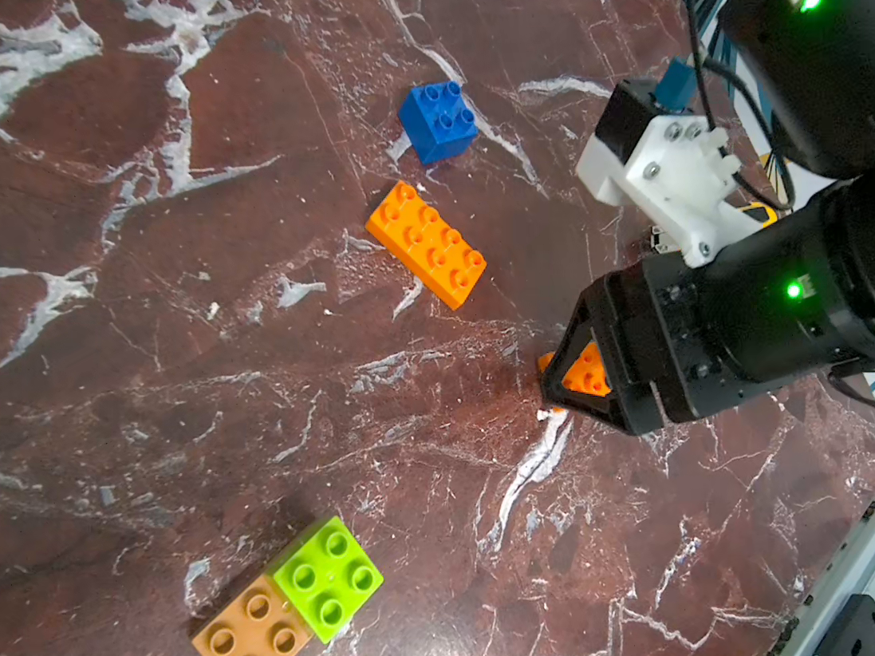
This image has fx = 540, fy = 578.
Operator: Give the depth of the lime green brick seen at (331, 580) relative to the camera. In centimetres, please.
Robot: Maybe 20.4 centimetres.
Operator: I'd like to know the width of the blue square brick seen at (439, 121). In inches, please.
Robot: I'd say 1.5 inches.
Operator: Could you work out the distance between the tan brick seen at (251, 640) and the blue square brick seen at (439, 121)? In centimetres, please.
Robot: Roughly 25.2 centimetres.
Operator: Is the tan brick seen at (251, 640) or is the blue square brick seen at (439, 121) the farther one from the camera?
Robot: Farther: the blue square brick
